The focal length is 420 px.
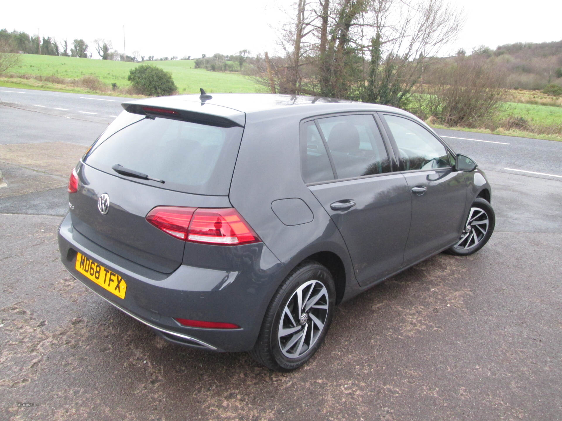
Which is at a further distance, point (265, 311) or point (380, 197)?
point (380, 197)

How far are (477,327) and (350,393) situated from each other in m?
1.32

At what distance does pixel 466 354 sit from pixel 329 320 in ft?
3.13

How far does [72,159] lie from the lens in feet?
25.8

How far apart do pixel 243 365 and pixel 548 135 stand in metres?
17.6

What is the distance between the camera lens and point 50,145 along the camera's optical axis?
30.1 feet

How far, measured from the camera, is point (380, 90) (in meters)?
17.6

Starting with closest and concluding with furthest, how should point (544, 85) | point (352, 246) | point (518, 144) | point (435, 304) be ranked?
point (352, 246) < point (435, 304) < point (518, 144) < point (544, 85)

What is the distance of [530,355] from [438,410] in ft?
3.25

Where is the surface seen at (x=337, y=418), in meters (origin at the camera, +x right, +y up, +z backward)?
(0.31, -1.12, -2.27)

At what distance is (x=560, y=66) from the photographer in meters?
46.1

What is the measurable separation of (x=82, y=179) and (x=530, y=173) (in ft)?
30.5

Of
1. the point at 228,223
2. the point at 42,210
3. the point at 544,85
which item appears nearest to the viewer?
the point at 228,223

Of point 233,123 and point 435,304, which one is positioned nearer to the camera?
point 233,123

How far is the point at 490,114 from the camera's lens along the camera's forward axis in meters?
18.7

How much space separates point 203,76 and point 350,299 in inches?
2412

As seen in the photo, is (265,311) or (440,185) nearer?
(265,311)

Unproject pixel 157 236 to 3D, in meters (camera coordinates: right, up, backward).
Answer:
(-0.64, -0.13, -2.20)

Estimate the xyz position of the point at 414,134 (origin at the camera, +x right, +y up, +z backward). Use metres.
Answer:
(1.13, 0.65, -3.58)

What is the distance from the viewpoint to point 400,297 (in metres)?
3.60

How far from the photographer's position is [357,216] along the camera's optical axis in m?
2.77

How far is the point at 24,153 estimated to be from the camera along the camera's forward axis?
815cm

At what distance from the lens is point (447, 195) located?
146 inches
